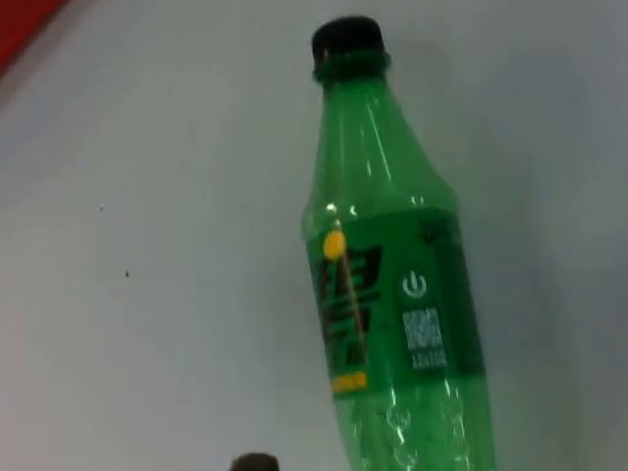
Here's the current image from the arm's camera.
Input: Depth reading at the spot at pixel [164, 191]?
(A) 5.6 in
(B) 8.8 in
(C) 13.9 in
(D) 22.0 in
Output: (C) 13.9 in
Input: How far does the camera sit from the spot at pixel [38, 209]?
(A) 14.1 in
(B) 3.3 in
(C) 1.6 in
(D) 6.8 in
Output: (A) 14.1 in
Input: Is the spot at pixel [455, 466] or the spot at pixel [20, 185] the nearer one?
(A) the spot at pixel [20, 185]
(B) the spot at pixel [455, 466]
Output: (B) the spot at pixel [455, 466]
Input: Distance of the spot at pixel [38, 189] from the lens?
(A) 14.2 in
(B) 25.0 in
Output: (A) 14.2 in
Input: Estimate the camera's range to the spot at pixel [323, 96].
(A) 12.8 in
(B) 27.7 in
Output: (A) 12.8 in
